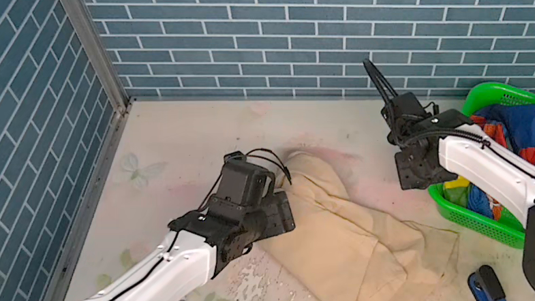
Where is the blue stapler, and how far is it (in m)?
(488, 289), 0.880 m
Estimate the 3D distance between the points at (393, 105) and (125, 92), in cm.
77.7
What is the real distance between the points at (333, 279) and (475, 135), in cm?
38.6
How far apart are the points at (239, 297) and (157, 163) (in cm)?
37.9
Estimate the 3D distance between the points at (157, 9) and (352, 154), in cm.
53.0
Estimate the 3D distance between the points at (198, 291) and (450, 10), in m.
0.764
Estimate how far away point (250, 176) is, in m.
0.690
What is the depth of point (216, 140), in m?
1.161
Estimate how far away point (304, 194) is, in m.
0.955
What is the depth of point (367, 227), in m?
0.957
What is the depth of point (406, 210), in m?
1.033
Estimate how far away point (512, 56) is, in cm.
118.4
